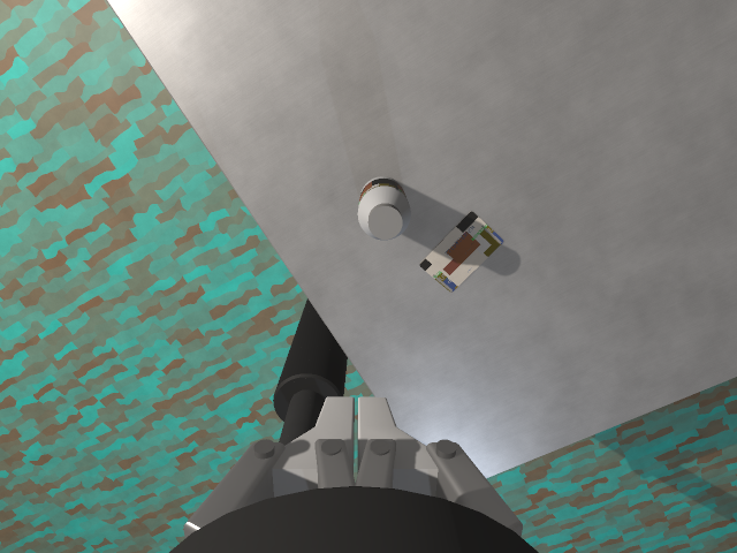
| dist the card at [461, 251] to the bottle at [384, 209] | 16 cm. |
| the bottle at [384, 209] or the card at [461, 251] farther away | The card. |
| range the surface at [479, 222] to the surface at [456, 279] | 7 cm. |
